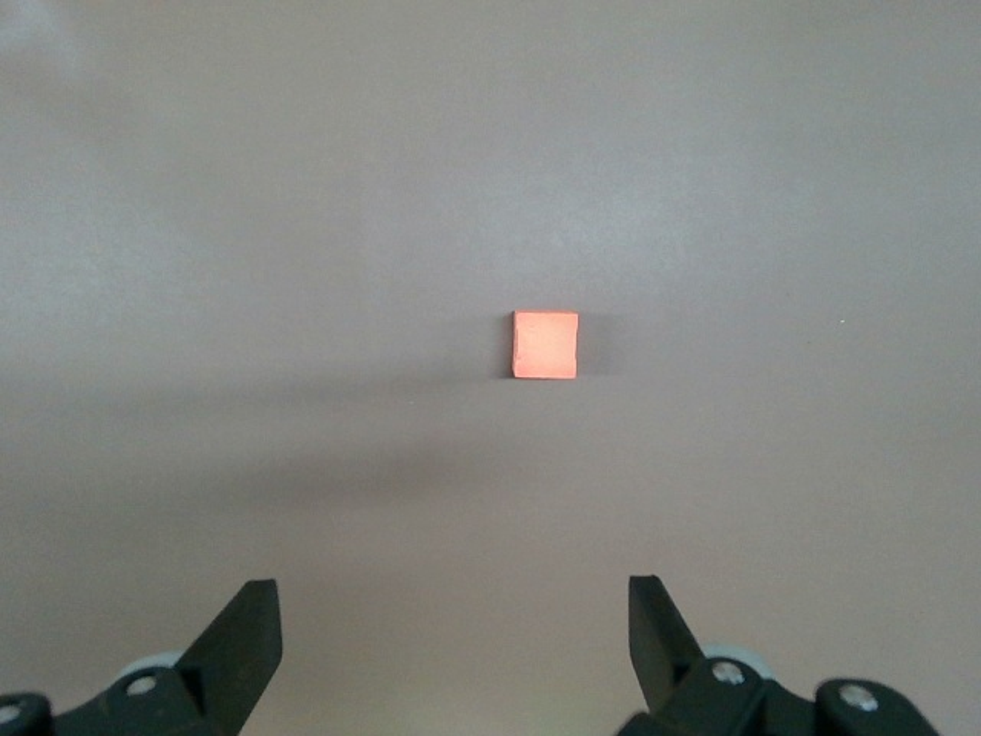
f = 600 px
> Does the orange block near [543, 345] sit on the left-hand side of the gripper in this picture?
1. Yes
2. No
2
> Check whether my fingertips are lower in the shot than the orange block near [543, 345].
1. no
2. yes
2
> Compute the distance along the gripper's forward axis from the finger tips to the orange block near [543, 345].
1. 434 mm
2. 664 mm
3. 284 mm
1
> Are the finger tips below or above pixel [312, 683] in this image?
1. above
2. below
1
